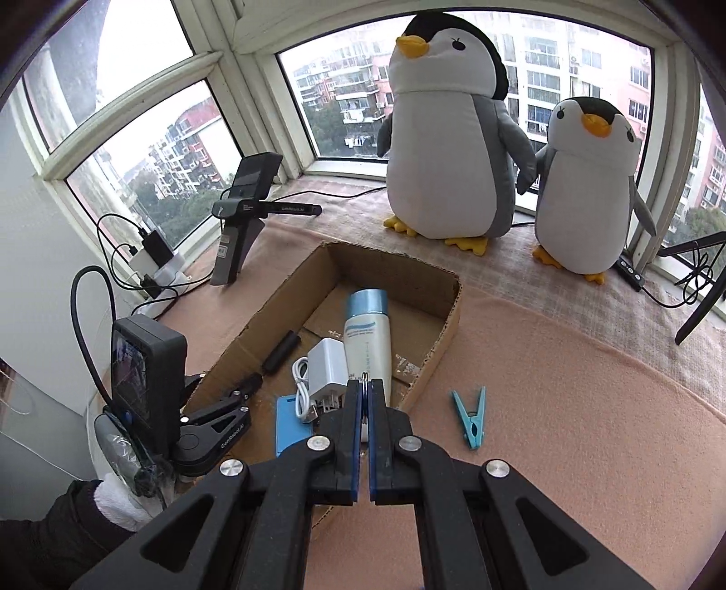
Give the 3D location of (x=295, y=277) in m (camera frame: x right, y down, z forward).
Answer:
(-0.074, -0.040, 0.293)

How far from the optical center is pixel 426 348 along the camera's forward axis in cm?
26.7

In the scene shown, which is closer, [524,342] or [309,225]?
[524,342]

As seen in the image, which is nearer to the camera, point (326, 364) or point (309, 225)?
point (326, 364)

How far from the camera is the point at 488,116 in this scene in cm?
21.8

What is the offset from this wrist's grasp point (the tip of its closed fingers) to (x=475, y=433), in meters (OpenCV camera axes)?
(0.093, 0.063, 0.080)

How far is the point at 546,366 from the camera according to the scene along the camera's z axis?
22.9 centimetres

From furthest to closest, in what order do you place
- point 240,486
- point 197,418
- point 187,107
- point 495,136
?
point 187,107, point 495,136, point 197,418, point 240,486

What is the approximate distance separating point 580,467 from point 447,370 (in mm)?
165

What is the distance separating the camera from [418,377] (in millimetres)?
189

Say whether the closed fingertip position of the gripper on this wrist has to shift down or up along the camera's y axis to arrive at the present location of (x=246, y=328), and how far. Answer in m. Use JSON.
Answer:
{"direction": "up", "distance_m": 0.023}

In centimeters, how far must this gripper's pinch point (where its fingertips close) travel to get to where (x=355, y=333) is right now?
13.1

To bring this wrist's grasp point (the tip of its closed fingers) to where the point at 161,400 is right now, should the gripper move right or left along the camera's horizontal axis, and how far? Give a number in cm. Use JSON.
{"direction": "left", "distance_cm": 12.8}

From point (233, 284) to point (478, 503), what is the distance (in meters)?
0.44

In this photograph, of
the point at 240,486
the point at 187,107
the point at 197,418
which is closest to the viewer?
the point at 240,486

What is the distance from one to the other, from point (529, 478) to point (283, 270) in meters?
0.40

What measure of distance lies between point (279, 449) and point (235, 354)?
4.11 inches

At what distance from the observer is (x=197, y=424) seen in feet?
0.63

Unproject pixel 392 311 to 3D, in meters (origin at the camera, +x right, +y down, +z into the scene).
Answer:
(0.030, -0.004, 0.304)

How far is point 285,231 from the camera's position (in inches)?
18.19

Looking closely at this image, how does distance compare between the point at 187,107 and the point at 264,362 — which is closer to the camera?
the point at 264,362

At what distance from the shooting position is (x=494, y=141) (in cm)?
23.7

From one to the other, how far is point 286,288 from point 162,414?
183mm

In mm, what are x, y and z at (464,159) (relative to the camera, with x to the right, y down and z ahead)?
(110, -170, 258)

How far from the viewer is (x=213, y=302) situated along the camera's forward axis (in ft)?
1.32

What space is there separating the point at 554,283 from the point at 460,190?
0.16m

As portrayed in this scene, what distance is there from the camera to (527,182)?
0.26m
